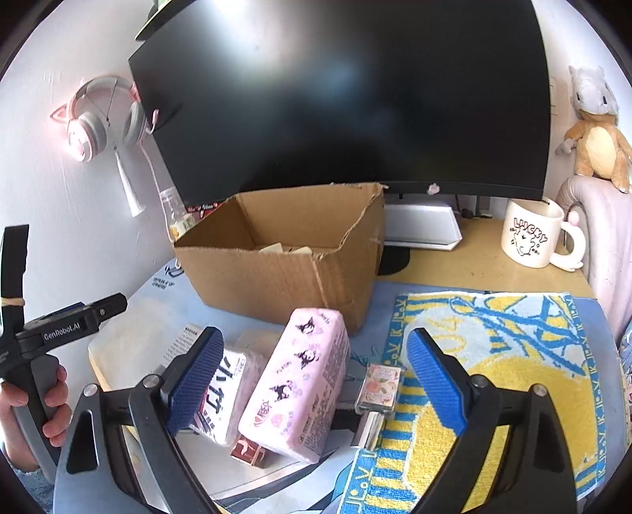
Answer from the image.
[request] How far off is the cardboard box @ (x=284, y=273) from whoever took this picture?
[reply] 198 millimetres
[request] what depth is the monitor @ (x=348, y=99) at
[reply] 233 millimetres
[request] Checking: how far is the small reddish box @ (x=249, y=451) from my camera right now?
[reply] 138 millimetres
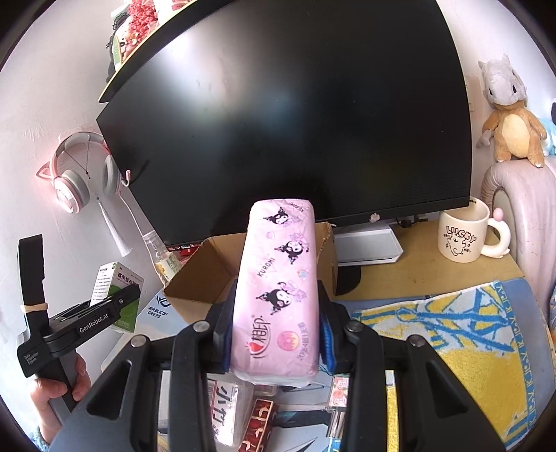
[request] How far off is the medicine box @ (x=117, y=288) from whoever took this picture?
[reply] 188 millimetres
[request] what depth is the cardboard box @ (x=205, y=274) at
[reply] 379 millimetres
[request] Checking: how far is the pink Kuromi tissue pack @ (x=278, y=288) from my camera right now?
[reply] 91 millimetres
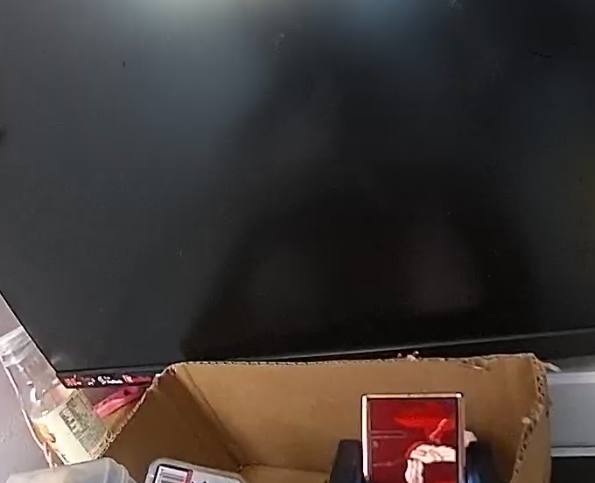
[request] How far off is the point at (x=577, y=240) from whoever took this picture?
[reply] 213 millimetres
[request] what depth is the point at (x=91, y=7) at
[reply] 230 millimetres
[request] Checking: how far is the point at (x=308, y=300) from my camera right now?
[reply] 283 millimetres
